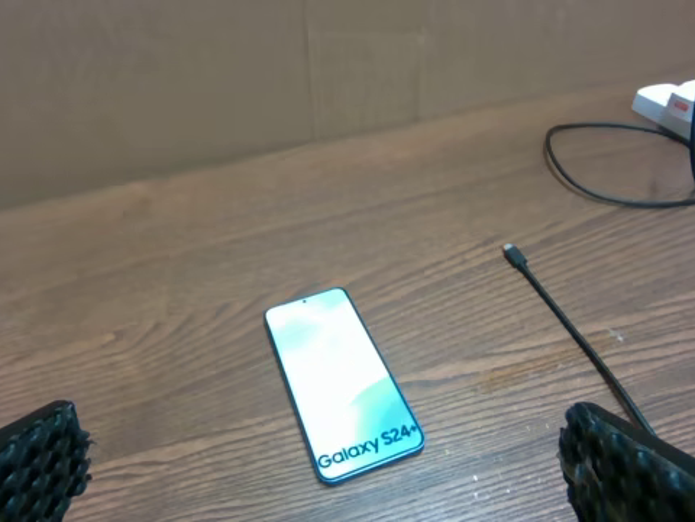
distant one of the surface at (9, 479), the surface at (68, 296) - the surface at (68, 296)
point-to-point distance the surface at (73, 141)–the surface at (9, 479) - 575 mm
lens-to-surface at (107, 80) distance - 514 mm
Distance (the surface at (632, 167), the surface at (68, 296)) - 623 mm
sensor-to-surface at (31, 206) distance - 555 mm
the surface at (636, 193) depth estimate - 524 mm
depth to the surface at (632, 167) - 560 mm
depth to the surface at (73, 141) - 542 mm
